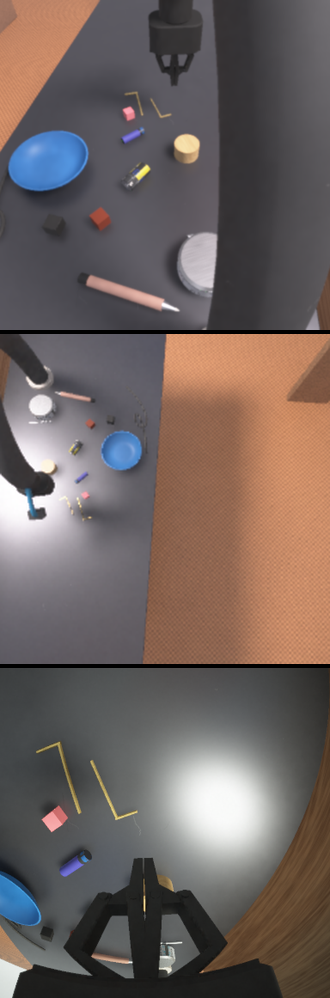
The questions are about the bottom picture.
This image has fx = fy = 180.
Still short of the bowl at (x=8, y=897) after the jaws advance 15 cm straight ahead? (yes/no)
No

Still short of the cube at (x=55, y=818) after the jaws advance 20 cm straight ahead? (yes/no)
No

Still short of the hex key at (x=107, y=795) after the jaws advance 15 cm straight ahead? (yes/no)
No

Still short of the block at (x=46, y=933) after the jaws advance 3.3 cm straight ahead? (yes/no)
Yes

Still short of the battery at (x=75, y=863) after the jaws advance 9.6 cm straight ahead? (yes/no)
No

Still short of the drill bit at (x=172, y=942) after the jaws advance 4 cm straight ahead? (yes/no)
Yes

